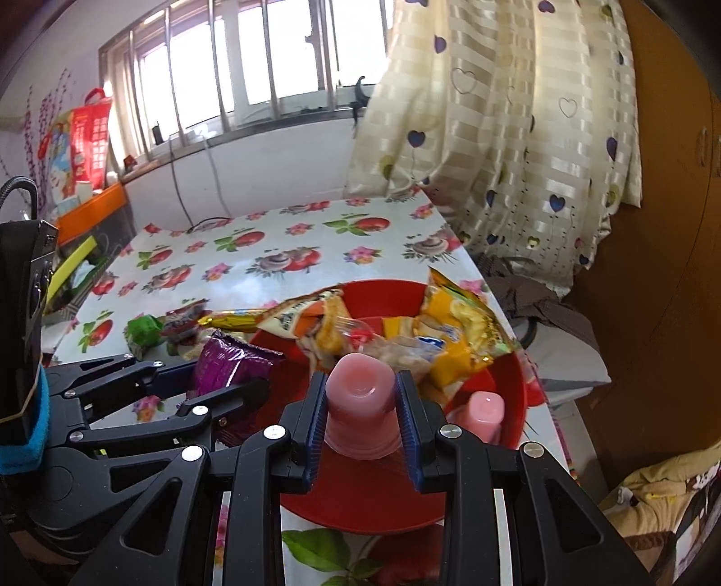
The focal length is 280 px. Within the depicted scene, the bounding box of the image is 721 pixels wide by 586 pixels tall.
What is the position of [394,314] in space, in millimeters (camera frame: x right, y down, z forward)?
(35, 8, 281)

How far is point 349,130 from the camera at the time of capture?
564 mm

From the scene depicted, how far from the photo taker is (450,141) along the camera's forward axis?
0.42 metres

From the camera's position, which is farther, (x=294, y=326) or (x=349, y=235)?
(x=349, y=235)

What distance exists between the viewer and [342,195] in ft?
2.19

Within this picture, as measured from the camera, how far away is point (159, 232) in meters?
0.60

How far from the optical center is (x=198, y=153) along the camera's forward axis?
562 mm

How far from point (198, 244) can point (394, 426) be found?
23.24 inches

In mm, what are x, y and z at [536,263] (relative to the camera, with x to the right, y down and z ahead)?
(517, -127, 690)

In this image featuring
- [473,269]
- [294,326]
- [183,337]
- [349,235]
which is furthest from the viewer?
[349,235]

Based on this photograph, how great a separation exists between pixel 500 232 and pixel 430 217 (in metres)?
0.35

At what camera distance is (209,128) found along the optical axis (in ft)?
1.79

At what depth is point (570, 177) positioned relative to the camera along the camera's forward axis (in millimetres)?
496

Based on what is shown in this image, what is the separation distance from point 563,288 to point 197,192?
1173 millimetres

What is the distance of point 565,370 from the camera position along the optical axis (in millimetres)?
492

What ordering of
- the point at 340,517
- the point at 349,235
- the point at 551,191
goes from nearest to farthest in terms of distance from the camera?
the point at 340,517 → the point at 349,235 → the point at 551,191

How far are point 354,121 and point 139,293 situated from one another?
59.6cm

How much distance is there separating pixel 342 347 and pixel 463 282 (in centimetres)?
20.3

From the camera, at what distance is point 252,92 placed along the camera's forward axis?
0.54m

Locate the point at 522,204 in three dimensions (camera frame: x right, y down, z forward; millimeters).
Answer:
(447, -281, 631)

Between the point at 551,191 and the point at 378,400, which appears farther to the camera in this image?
the point at 551,191

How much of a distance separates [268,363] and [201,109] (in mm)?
798

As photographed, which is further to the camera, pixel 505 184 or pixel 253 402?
pixel 505 184
